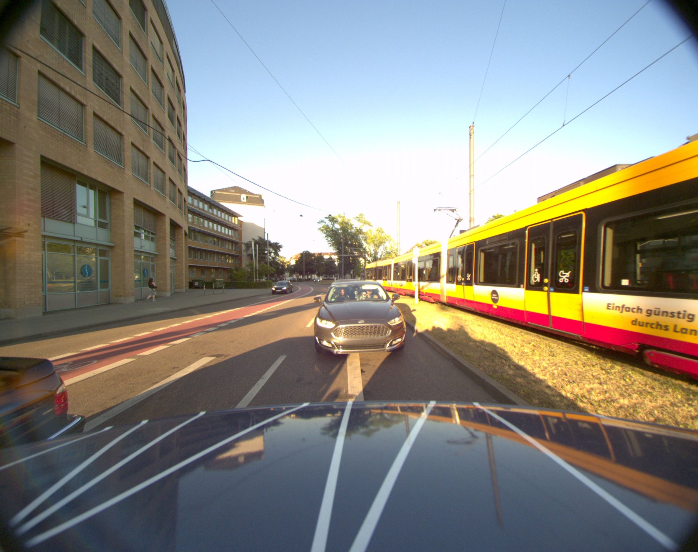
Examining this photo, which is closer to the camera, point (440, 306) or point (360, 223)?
point (440, 306)

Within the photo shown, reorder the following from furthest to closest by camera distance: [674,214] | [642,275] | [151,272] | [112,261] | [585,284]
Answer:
[151,272] → [112,261] → [642,275] → [585,284] → [674,214]

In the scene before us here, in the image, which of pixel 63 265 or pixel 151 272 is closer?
pixel 63 265

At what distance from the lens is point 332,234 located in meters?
68.6

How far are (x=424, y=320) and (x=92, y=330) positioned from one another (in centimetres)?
1204

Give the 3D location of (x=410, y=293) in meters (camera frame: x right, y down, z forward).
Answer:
(4.16, 1.03, 16.99)

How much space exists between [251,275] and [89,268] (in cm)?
3033

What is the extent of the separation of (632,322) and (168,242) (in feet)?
86.3

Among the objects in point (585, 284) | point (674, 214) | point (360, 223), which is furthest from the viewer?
point (360, 223)

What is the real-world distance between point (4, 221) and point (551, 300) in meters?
18.2

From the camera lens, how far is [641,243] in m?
5.73

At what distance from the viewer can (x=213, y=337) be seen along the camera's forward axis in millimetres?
7329

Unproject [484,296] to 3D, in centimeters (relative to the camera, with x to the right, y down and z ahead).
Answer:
(434, 56, 795)

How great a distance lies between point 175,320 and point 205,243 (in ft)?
130

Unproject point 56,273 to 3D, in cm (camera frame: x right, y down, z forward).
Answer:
(-1389, -23, 1157)

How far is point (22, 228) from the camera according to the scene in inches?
380

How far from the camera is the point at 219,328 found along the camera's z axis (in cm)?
860

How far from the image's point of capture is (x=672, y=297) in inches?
143

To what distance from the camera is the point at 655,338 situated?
347cm

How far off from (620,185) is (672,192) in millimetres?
750

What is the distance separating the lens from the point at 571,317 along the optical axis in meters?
4.81

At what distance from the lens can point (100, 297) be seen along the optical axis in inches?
555

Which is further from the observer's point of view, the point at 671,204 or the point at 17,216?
the point at 17,216
